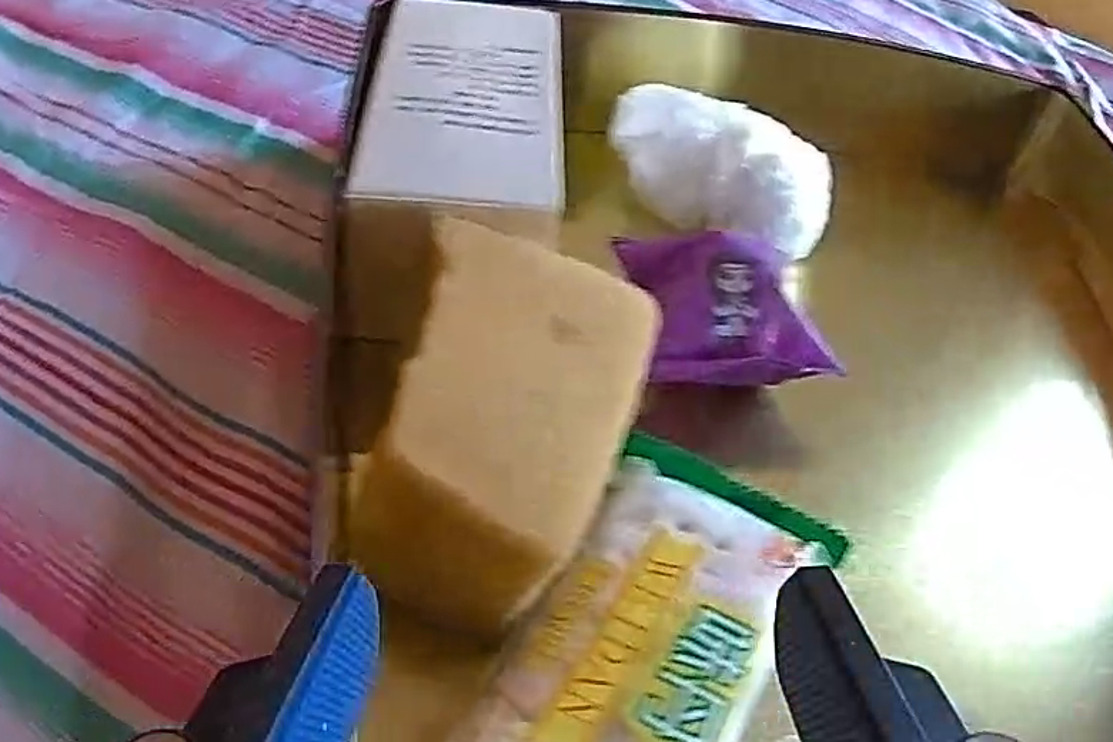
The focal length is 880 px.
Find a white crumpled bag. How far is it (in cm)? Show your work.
Location: (722, 173)
Edge pixels: (606, 132), (831, 206)
Apparent size = sqrt((831 - 606)^2 + (206 - 132)^2) = 237 px
Actual size ≈ 7.6 cm
Distance = focal length * actual size / apparent size = 880 * 7.6 / 237 = 28.2 cm
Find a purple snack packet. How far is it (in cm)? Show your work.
Location: (722, 313)
Edge pixels: (711, 230), (741, 388)
Apparent size = sqrt((741 - 711)^2 + (388 - 230)^2) = 161 px
Actual size ≈ 4.3 cm
Distance = focal length * actual size / apparent size = 880 * 4.3 / 161 = 23.5 cm
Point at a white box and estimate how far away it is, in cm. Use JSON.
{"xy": [467, 107], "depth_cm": 22.3}
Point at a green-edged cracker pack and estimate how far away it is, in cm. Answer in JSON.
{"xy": [625, 695], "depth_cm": 16.3}
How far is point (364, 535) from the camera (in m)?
0.163
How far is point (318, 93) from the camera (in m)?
0.306
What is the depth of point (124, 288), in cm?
23.3
